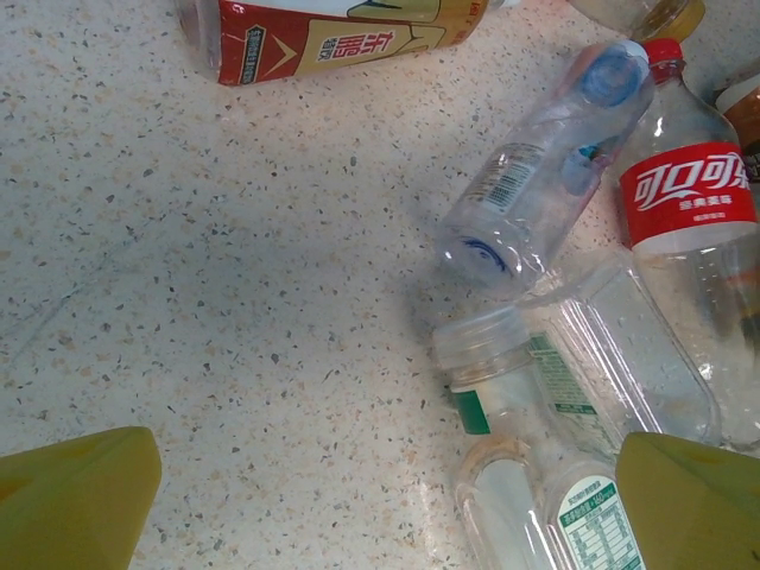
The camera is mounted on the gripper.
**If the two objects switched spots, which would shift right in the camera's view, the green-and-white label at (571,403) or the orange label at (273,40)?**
The orange label.

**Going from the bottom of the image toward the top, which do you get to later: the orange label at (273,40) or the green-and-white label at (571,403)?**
The orange label.

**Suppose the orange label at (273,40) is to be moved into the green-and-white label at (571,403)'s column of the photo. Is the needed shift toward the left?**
No.

